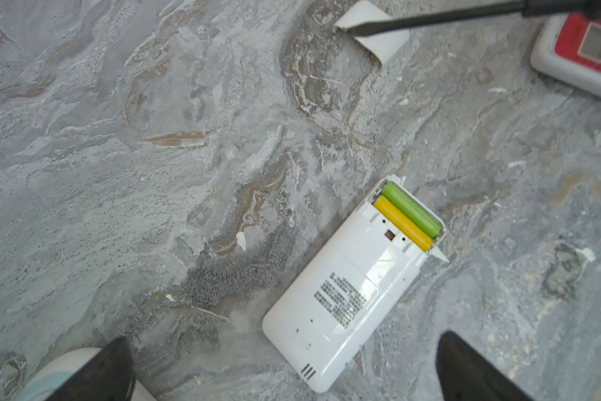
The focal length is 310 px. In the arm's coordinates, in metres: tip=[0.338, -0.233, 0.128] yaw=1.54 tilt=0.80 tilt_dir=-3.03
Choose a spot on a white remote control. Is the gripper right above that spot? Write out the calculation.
White remote control: at (577, 39)
Spot straight below the gripper: (303, 321)
Offset right in the image ≈ 0.201 m
Offset up in the image ≈ 0.171 m
Image right, in the arm's axes = (cos(yaw), sin(yaw)) = (cos(1.54), sin(1.54)) = (0.031, 1.000)
Image up, in the arm's axes = (-sin(yaw), cos(yaw)) = (-1.000, 0.031)
Move = offset right * image right + offset up * image up = 0.201 * (0.031, 1.000) + 0.171 * (-1.000, 0.031) = (-0.165, 0.206) m
Goal = tip + move = (0.338, -0.233) + (-0.165, 0.206) = (0.173, -0.027) m
Length of the move = sqrt((-0.165)^2 + 0.206^2) = 0.264 m
Lined up (within 0.02 m)? 0.264 >= 0.02, so no
